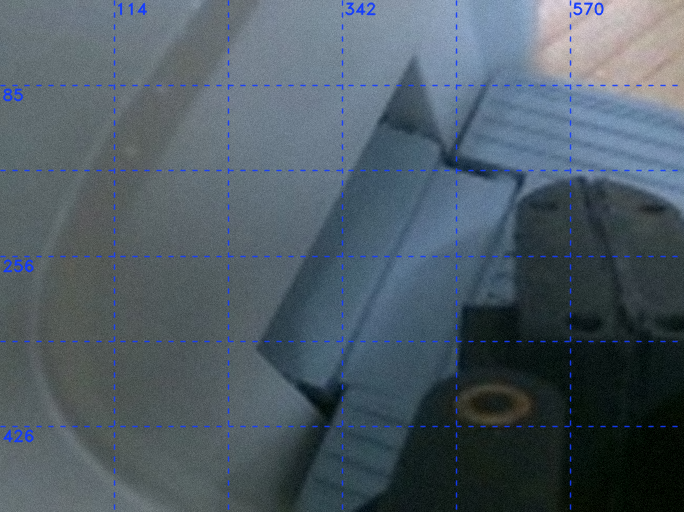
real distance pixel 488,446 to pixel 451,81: 6 cm
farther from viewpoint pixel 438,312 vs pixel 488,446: pixel 438,312
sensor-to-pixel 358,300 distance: 10 cm
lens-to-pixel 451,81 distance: 11 cm
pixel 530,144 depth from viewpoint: 11 cm
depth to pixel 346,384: 10 cm
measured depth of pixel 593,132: 11 cm
